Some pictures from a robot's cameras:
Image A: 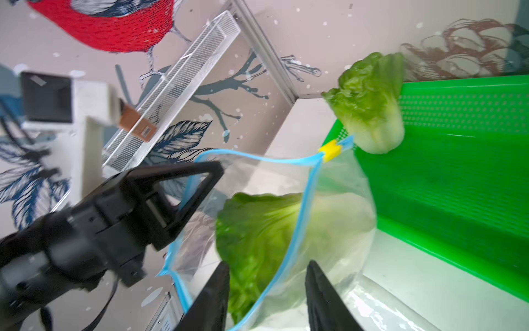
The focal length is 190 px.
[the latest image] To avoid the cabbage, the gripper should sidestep left.
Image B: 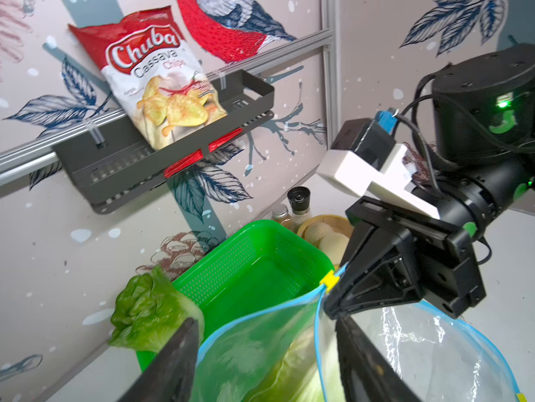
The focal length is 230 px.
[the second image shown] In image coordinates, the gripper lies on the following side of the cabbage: right.
